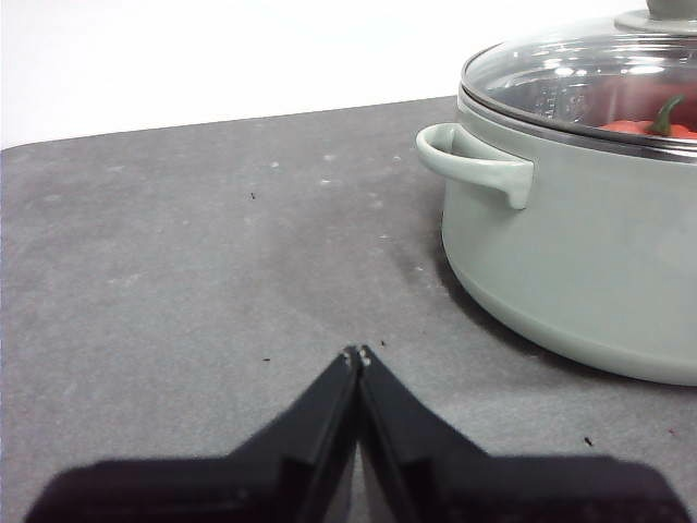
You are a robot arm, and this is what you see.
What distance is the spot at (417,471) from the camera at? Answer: 6.3 cm
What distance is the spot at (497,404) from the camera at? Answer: 26.5 cm
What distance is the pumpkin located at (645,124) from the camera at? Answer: 34.8 cm
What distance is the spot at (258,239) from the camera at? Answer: 42.9 cm
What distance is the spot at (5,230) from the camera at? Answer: 46.3 cm
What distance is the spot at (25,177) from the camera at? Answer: 57.5 cm
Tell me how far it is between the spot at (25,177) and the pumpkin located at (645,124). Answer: 62.8 cm
